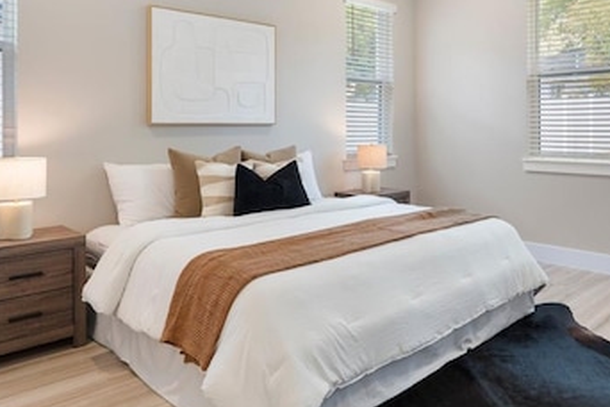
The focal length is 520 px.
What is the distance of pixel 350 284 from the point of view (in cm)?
219

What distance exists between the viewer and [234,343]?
2.02 meters

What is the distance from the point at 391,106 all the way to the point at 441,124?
541mm

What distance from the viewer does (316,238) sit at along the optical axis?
264 centimetres

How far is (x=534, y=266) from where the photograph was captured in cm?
292

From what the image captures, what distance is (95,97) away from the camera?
3.54 m

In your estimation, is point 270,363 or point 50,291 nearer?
point 270,363

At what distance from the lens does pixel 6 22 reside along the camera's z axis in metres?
3.24

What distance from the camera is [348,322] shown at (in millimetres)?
2114

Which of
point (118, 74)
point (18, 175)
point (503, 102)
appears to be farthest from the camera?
point (503, 102)

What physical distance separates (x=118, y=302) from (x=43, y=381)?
51cm

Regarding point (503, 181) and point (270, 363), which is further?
point (503, 181)

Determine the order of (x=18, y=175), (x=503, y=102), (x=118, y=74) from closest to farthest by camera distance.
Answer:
(x=18, y=175) → (x=118, y=74) → (x=503, y=102)

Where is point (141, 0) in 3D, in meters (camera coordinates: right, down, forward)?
(-1.06, -1.37, 3.62)

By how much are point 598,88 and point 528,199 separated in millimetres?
1137

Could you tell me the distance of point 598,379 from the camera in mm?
2304

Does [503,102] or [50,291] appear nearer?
[50,291]

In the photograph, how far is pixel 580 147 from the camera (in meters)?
3.93

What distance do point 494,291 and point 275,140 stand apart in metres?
2.32

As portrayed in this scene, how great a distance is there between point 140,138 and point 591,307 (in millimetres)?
3215

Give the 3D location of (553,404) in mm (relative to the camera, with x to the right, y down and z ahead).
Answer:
(1077, 867, 2155)

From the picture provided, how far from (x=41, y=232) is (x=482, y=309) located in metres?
2.47

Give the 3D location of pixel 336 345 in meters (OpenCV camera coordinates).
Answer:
(0.14, 0.53, 2.05)
